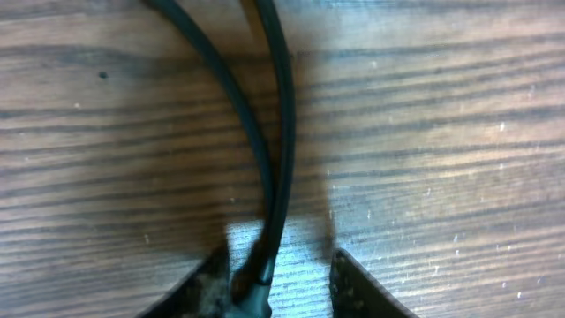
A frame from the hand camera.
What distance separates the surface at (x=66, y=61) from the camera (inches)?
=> Its depth is about 2.8 inches.
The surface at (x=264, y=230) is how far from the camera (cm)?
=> The camera is 9.3 centimetres from the surface at (x=264, y=230).
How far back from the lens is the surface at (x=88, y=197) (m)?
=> 0.083 metres.
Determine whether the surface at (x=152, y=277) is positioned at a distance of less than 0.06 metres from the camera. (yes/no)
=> no
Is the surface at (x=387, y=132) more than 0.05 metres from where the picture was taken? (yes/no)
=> yes
